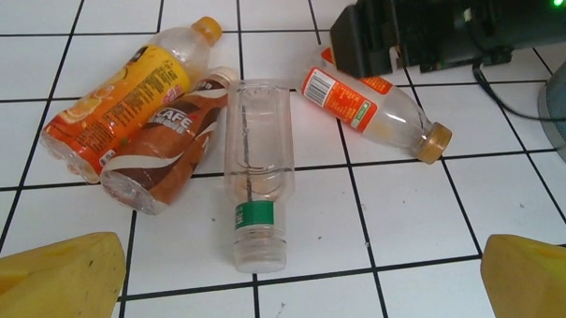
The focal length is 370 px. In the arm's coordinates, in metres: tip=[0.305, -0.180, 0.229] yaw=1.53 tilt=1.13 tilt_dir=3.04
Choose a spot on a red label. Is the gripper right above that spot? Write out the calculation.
Red label: at (381, 86)
Going straight down, the gripper lands: below the picture
Gap right in the picture ≈ 0.097 m
Gap up in the picture ≈ 0.212 m
Picture right, in the arm's axes = (cos(yaw), sin(yaw)) = (cos(1.53), sin(1.53)) = (0.041, 0.999)
Picture up, in the arm's axes = (-sin(yaw), cos(yaw)) = (-0.999, 0.041)
Move = gap right * picture right + gap up * picture up = 0.097 * (0.041, 0.999) + 0.212 * (-0.999, 0.041) = (-0.208, 0.106) m
New position = tip + move = (0.305, -0.180) + (-0.208, 0.106) = (0.097, -0.074) m
Distance to move = sqrt((-0.208)^2 + 0.106^2) = 0.233 m
Lined up (within 0.02 m)? 0.233 >= 0.02, so no
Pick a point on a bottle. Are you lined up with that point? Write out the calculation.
Bottle: at (84, 136)
Going straight down, the gripper lands: below the picture
Gap right in the picture ≈ -0.153 m
Gap up in the picture ≈ 0.138 m
Picture right, in the arm's axes = (cos(yaw), sin(yaw)) = (cos(1.53), sin(1.53)) = (0.041, 0.999)
Picture up, in the arm's axes = (-sin(yaw), cos(yaw)) = (-0.999, 0.041)
Move = gap right * picture right + gap up * picture up = -0.153 * (0.041, 0.999) + 0.138 * (-0.999, 0.041) = (-0.144, -0.147) m
New position = tip + move = (0.305, -0.180) + (-0.144, -0.147) = (0.161, -0.327) m
Distance to move = sqrt((-0.144)^2 + (-0.147)^2) = 0.206 m
Lined up (within 0.02 m)? 0.206 >= 0.02, so no
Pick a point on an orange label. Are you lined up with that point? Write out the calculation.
Orange label: at (338, 98)
Going straight down, the gripper lands: below the picture
Gap right in the picture ≈ 0.058 m
Gap up in the picture ≈ 0.205 m
Picture right, in the arm's axes = (cos(yaw), sin(yaw)) = (cos(1.53), sin(1.53)) = (0.041, 0.999)
Picture up, in the arm's axes = (-sin(yaw), cos(yaw)) = (-0.999, 0.041)
Move = gap right * picture right + gap up * picture up = 0.058 * (0.041, 0.999) + 0.205 * (-0.999, 0.041) = (-0.202, 0.066) m
New position = tip + move = (0.305, -0.180) + (-0.202, 0.066) = (0.103, -0.114) m
Distance to move = sqrt((-0.202)^2 + 0.066^2) = 0.213 m
Lined up (within 0.02 m)? 0.213 >= 0.02, so no
